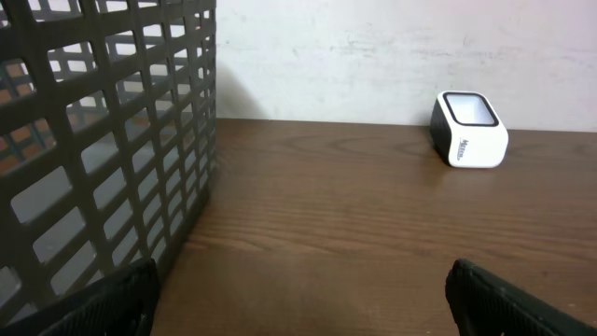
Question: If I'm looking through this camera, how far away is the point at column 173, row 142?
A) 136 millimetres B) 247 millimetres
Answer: B) 247 millimetres

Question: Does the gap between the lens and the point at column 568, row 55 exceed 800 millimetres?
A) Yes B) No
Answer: B) No

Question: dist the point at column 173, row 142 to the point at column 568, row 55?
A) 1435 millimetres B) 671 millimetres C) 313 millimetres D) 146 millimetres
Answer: B) 671 millimetres

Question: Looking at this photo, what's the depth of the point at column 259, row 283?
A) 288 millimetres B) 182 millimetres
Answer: A) 288 millimetres

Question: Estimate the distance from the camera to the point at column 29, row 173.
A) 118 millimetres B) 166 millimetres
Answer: A) 118 millimetres

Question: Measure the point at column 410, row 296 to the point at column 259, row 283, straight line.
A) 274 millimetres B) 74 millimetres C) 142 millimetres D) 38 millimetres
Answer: C) 142 millimetres

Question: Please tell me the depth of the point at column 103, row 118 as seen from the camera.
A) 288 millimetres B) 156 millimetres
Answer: B) 156 millimetres

